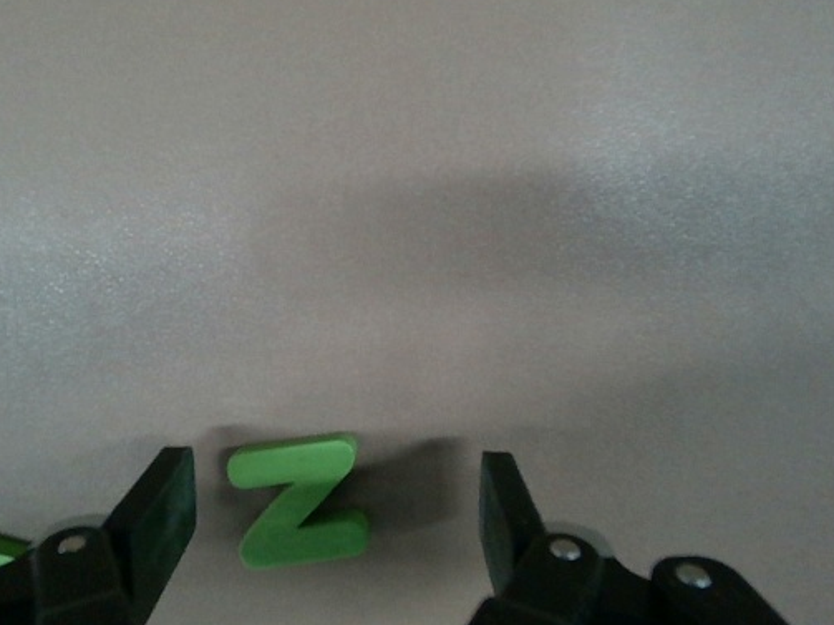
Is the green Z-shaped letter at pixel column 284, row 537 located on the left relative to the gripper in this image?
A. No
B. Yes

B. Yes

